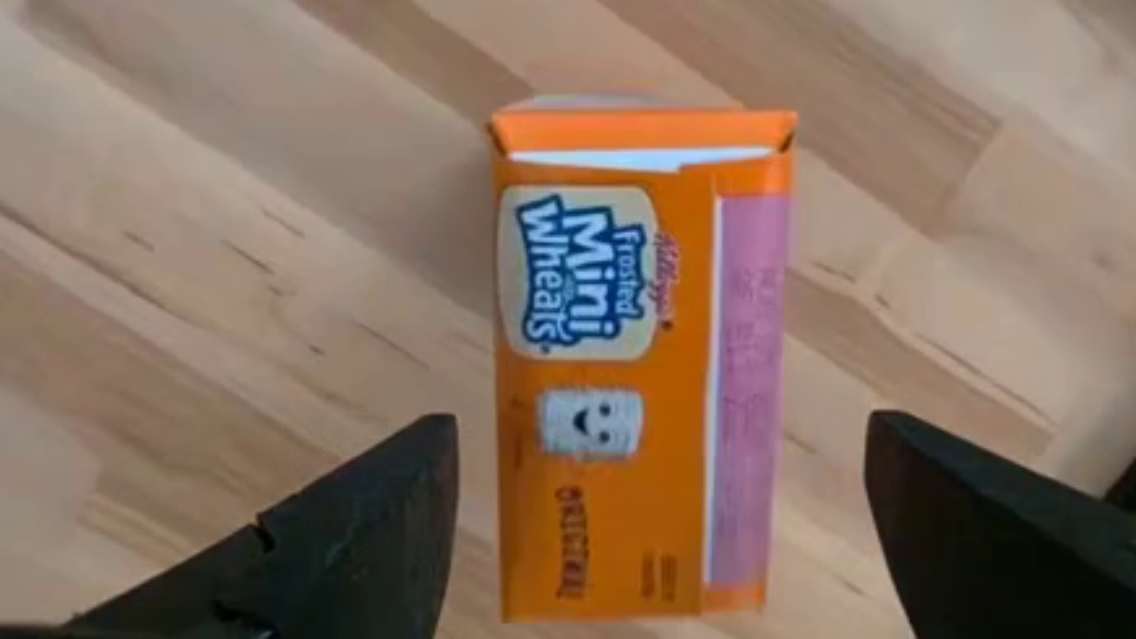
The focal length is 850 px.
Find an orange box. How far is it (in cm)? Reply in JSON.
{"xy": [637, 363], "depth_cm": 11.2}
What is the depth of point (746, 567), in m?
0.120
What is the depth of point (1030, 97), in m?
0.234
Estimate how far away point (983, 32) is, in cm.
22.9
